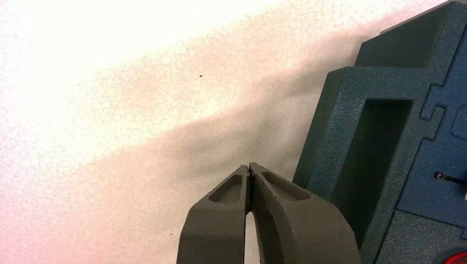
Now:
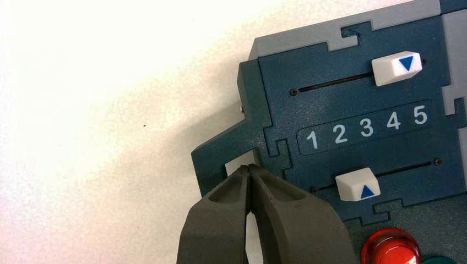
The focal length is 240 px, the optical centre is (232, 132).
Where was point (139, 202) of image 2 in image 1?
[180, 161]
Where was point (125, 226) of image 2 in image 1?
[160, 186]
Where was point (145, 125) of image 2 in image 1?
[201, 76]
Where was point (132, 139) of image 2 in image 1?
[185, 90]
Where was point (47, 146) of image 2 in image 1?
[87, 85]
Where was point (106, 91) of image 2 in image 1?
[165, 32]
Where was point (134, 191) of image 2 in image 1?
[177, 148]
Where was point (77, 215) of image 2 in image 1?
[109, 167]
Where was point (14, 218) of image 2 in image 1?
[39, 161]
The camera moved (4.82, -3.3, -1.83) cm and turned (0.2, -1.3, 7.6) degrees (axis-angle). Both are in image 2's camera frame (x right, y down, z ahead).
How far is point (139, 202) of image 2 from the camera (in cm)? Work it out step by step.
In image 1: (180, 161)
Lens distortion: small
With the camera's turn undone = (180, 161) rotated by (-0.2, 1.3, -7.6) degrees = (190, 168)
Shift in x = 190 - 139 = 51 px
Pixels from centre = 190 - 232 = -42 px
Depth = (focal length * move right - pixels from centre * move ahead) / shift = (240 * 4.82 - (-42) * (-1.83)) / 51 = (1156.8 - 76.86) / 51 = 1079.94 / 51 = 21.2 cm
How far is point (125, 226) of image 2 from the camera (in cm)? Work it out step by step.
In image 1: (160, 186)
Lens distortion: small
With the camera's turn undone = (160, 186) rotated by (-0.2, 1.3, -7.6) degrees = (174, 195)
Shift in x = 174 - 125 = 49 px
Pixels from centre = 174 - 232 = -58 px
Depth = (focal length * move right - pixels from centre * move ahead) / shift = (240 * 4.82 - (-58) * (-1.83)) / 49 = (1156.8 - 106.14) / 49 = 1050.66 / 49 = 21.4 cm
